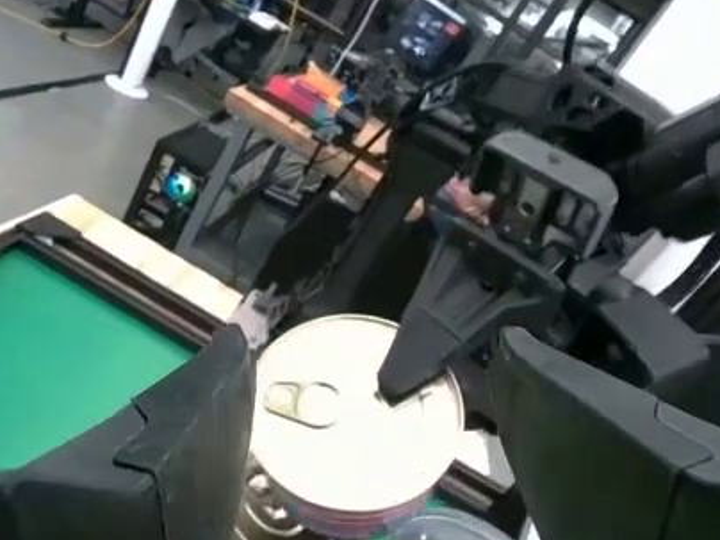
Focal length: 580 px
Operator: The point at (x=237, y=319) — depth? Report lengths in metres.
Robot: Maybe 0.827 m.
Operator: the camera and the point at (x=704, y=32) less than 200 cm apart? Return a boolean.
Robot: False
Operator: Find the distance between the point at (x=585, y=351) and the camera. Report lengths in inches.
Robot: Approximately 11.4 in.
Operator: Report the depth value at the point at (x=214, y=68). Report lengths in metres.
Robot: Maybe 4.760 m.
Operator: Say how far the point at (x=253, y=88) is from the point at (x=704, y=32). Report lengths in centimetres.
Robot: Approximately 397.6 cm.
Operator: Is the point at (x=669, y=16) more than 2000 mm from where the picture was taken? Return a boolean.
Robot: True
